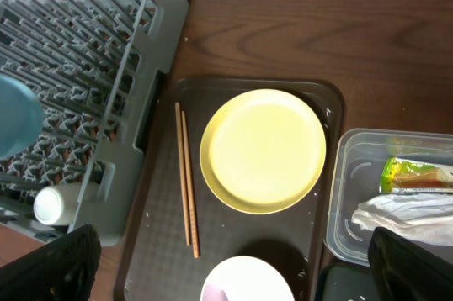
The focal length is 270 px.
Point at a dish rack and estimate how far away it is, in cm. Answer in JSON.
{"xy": [86, 50], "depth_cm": 57.1}
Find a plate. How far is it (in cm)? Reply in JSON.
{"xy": [262, 150], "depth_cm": 41.3}
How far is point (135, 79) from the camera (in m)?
0.446
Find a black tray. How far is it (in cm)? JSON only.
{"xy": [161, 274], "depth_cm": 42.2}
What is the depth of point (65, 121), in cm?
54.3
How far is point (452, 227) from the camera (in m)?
0.299
